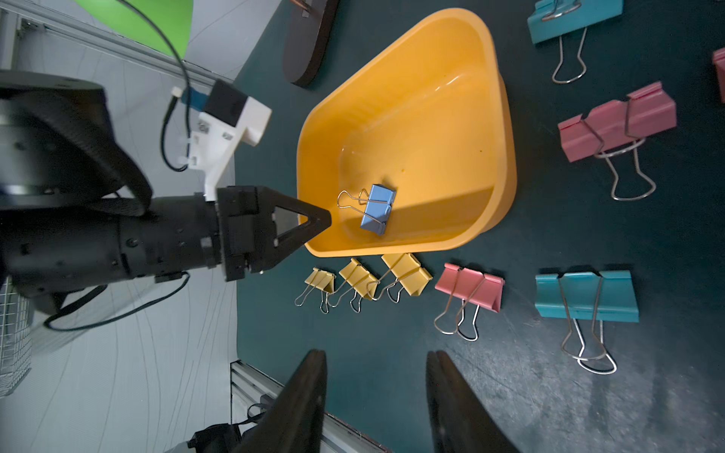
- whats closer to the camera pixel x=533, y=325 or pixel x=607, y=357
(A) pixel x=607, y=357 (B) pixel x=533, y=325
- (A) pixel x=607, y=357
- How far into the scene is pixel x=296, y=48, counting from the camera?
(A) 44.0 centimeters (B) 375.9 centimeters (C) 90.0 centimeters (D) 183.9 centimeters
- (A) 44.0 centimeters
- Depth to pixel x=663, y=34, please.
(A) 29.6 centimeters (B) 8.0 centimeters (C) 15.4 centimeters (D) 57.1 centimeters
- (C) 15.4 centimeters
- pixel x=317, y=157 further from lens than pixel x=199, y=194
(A) No (B) Yes
- (B) Yes
- What distance is pixel x=435, y=67 from the camera at?
(A) 110.9 centimeters (B) 51.2 centimeters (C) 23.7 centimeters
- (C) 23.7 centimeters
- Now find how far pixel x=435, y=67 is from pixel x=199, y=194.
(A) 16.0 centimeters (B) 11.0 centimeters (C) 23.4 centimeters
- (C) 23.4 centimeters
